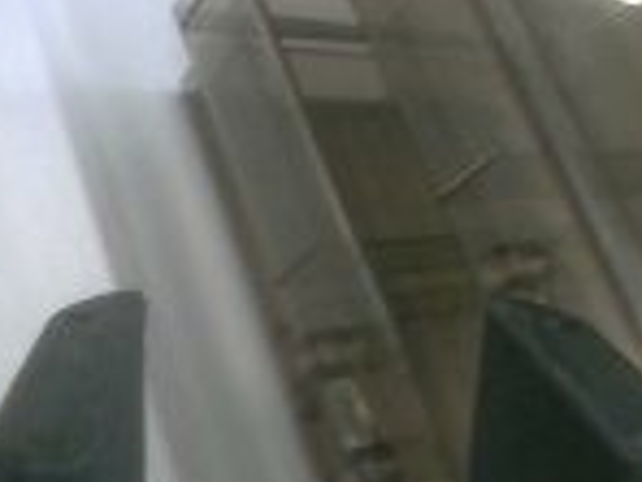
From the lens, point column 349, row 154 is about 226 mm away.
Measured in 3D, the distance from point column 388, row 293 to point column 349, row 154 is 34 mm.
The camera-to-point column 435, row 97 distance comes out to 206 mm.
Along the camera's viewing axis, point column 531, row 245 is 186 mm out.
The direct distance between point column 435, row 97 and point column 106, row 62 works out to 110 mm.
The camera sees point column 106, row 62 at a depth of 271 mm.
